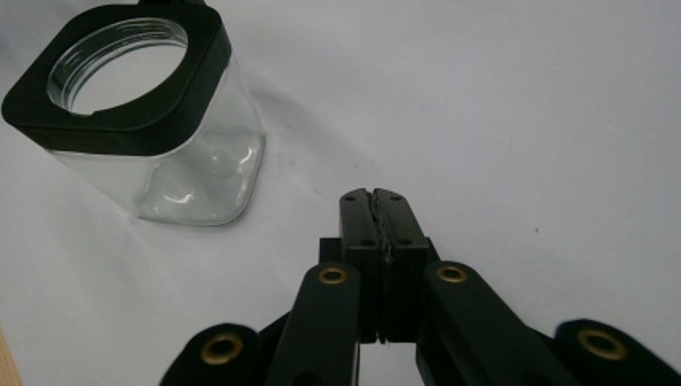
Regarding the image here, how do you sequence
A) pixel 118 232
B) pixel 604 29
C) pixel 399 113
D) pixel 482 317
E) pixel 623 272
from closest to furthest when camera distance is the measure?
pixel 482 317 < pixel 623 272 < pixel 118 232 < pixel 399 113 < pixel 604 29

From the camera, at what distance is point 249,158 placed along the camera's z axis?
211mm

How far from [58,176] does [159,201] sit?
0.078 m

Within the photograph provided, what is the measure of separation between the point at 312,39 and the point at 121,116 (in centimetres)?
17.6

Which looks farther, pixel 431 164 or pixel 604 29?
pixel 604 29

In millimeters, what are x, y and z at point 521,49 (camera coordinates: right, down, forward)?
(129, -102, 247)

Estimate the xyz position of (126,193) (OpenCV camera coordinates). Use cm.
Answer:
(-11.4, 0.1, 18.5)

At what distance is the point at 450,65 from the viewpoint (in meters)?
0.242

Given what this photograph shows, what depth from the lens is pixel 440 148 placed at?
0.208 meters

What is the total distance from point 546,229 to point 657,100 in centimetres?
12.6

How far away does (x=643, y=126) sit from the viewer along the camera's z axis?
0.208 meters

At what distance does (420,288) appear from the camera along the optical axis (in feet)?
0.244

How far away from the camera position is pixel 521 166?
19.9cm

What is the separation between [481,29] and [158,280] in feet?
0.889

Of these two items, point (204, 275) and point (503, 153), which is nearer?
point (204, 275)

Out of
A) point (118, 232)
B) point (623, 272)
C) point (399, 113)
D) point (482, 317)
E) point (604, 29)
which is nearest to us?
point (482, 317)

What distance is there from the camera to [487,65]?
0.240m

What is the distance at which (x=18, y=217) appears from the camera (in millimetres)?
202

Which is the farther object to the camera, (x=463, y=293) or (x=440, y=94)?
(x=440, y=94)

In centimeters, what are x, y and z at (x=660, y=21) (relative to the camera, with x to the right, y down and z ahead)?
(23.4, -12.5, 25.4)

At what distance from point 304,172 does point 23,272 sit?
6.25 inches

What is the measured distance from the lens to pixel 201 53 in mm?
136
